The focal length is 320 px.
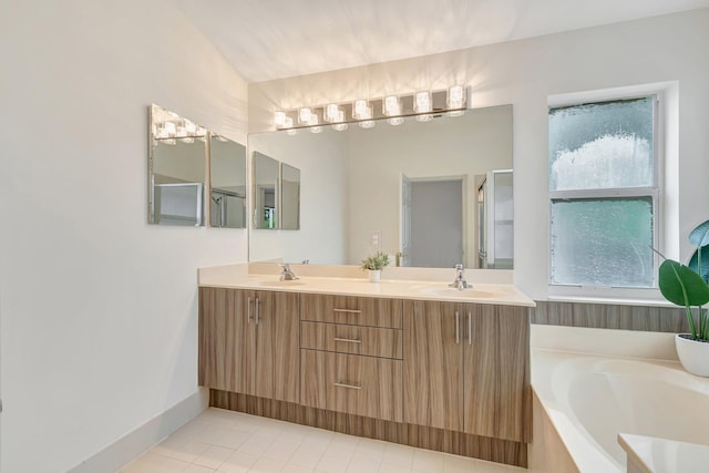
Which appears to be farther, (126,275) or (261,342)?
(261,342)

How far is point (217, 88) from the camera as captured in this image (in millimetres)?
2277

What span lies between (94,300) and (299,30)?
1889mm

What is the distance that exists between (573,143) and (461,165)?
73 cm

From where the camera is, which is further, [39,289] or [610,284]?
[610,284]

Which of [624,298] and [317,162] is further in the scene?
[317,162]

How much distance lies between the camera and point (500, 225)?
210cm

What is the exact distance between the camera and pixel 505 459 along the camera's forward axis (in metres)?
1.67

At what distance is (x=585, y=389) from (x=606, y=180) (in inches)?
50.8

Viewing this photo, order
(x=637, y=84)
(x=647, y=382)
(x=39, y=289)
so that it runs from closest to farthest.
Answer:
(x=39, y=289), (x=647, y=382), (x=637, y=84)

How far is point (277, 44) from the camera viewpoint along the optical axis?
2.17 metres

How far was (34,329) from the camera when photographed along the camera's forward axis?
1.27 metres

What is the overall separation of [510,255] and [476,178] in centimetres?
54

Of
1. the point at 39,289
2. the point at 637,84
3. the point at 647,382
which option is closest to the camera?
the point at 39,289

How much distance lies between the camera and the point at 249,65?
242cm

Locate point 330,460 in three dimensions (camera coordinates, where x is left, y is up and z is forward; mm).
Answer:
(125, -1170, 1685)

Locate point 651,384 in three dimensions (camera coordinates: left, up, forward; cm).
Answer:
(-145, -72, 157)

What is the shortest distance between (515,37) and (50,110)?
248 centimetres

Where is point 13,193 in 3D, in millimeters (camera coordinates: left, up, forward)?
(1281, 163, 1212)

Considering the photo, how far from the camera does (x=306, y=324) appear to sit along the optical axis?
6.25 feet

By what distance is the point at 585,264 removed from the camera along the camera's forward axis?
2.08 meters

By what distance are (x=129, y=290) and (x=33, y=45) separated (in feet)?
3.62

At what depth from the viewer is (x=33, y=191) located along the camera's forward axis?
127cm
